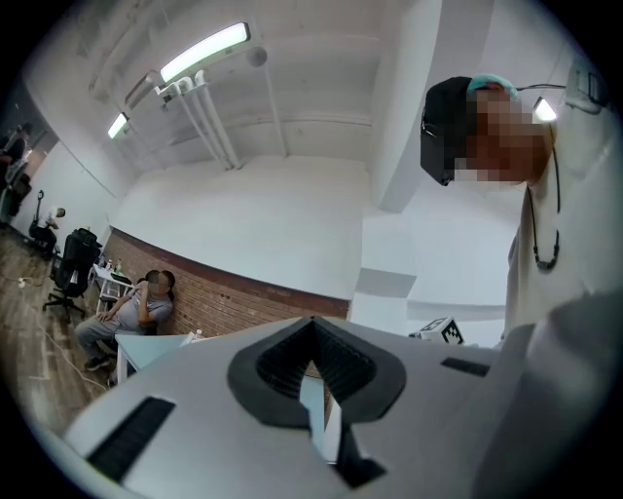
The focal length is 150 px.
* **the spot at pixel (402,274) depth estimate (cm):** 88.7
* **spatial distance the spot at pixel (260,158) to the spot at pixel (402,274) (cm):** 226.4
* **how much farther the spot at pixel (260,158) is than the spot at pixel (329,271) (cm):** 75.2
* **lens-to-spot at pixel (239,280) distance (cm):** 129.1
